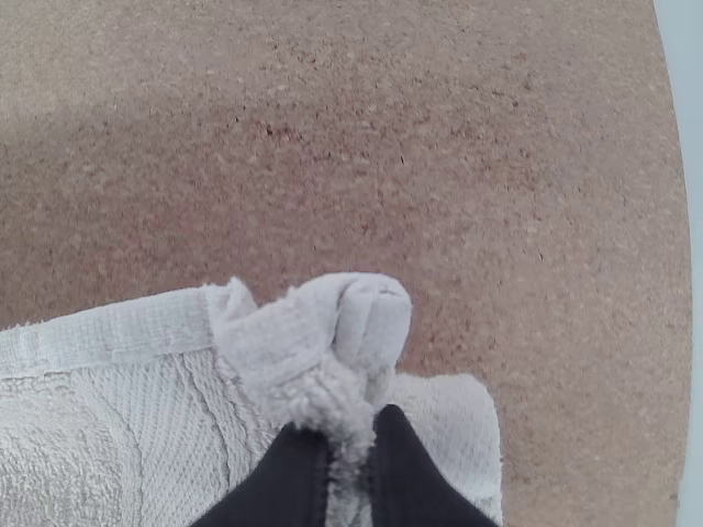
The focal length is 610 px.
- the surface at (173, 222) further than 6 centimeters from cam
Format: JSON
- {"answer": true}
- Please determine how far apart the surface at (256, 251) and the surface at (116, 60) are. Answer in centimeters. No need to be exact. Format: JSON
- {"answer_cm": 7}
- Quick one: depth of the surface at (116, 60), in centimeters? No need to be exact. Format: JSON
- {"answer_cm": 15}
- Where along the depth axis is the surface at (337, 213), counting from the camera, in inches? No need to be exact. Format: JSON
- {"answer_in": 6}
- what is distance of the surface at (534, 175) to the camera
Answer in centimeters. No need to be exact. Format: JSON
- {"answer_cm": 16}
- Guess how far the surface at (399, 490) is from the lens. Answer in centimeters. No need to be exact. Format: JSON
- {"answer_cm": 6}
